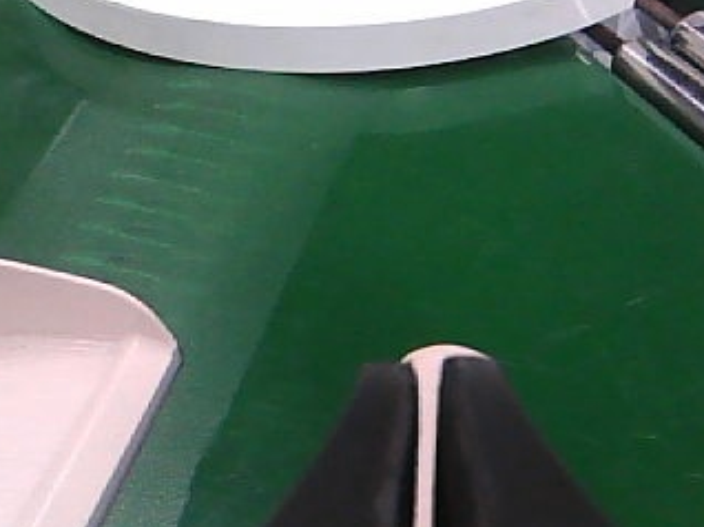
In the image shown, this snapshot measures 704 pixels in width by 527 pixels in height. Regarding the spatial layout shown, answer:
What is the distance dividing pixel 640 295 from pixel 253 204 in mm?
192

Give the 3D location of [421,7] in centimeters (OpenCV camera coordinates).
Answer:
(3.8, -13.9, 58.6)

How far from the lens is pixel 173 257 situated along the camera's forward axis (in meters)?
0.522

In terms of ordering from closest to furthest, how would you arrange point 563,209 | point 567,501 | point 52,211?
1. point 567,501
2. point 563,209
3. point 52,211

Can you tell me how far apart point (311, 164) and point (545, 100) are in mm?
131

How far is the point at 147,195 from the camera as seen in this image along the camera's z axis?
0.556 meters

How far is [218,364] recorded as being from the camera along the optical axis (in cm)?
47.4

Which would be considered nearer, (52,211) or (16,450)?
(16,450)

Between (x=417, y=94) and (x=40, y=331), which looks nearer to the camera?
(x=40, y=331)

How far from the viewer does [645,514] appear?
15.77 inches

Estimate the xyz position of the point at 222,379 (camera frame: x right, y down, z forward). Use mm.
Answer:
(-53, 48, 468)

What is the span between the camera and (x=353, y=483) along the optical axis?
101 mm

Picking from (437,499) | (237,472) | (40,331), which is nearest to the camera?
(437,499)

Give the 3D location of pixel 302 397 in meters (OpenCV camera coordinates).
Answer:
(-0.020, 0.054, 0.457)

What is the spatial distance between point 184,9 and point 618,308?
11.71 inches

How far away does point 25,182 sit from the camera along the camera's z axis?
0.574 metres

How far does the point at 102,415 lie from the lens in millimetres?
457

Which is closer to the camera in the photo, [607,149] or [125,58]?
[607,149]

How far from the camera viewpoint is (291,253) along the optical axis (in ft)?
1.693

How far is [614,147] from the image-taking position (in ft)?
1.788

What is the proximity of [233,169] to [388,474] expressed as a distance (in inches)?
18.54

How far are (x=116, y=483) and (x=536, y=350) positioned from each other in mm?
175

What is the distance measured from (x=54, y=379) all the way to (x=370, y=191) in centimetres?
17.0
